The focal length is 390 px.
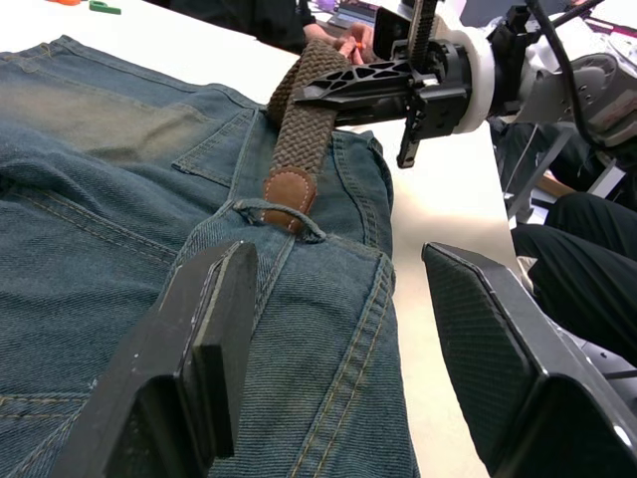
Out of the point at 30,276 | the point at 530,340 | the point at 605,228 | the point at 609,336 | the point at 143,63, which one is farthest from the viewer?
the point at 605,228

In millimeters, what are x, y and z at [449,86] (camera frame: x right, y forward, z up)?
(83, 246, 96)

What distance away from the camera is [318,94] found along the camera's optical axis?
25.5 centimetres

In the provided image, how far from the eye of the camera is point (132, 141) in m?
0.29

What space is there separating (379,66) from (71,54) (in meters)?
0.35

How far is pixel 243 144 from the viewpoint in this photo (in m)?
0.32

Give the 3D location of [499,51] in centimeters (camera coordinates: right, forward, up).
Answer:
(11.6, 24.8, 12.0)

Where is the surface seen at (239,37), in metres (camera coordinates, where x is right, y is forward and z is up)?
(-0.131, 0.649, 0.335)

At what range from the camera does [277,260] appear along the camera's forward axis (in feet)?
0.70

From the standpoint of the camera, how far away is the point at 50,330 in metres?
0.17

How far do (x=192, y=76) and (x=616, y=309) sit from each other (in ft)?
2.34

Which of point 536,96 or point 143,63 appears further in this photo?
point 143,63

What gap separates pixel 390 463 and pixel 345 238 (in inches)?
5.49

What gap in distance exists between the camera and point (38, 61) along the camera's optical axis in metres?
0.38

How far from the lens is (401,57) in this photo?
10.28 inches

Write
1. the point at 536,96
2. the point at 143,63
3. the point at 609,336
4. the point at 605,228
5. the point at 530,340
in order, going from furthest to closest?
the point at 605,228 > the point at 609,336 > the point at 143,63 > the point at 536,96 > the point at 530,340

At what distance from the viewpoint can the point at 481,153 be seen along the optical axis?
0.49 meters

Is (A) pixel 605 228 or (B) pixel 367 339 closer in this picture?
(B) pixel 367 339

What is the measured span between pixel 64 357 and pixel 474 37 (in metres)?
0.28

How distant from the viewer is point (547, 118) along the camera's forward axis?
0.905 feet

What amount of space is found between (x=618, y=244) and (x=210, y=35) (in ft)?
2.98

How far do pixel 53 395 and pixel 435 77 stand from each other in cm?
26.2

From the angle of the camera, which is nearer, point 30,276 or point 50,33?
point 30,276
